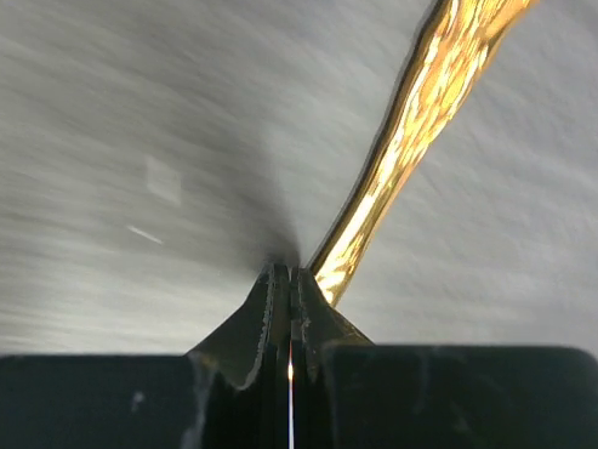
If I'm looking through this camera, how far away is the spot at pixel (252, 318)? Round it.
Around 4 inches.
Okay, the spot at pixel (309, 293) versus the spot at pixel (217, 351): which one's closer to the camera?
The spot at pixel (217, 351).
I'm wondering how far the spot at pixel (75, 188) is from the spot at pixel (252, 318). Round it.
Around 2 inches.
how far the spot at pixel (309, 293) from the spot at pixel (269, 85)
Round it.
Around 2 inches.
Estimate how far the spot at pixel (540, 16) lies from the spot at pixel (217, 351) in the physical scene. Round it.
Around 4 inches.
Depth estimate for the spot at pixel (495, 49), please. Round it.
Around 5 inches.
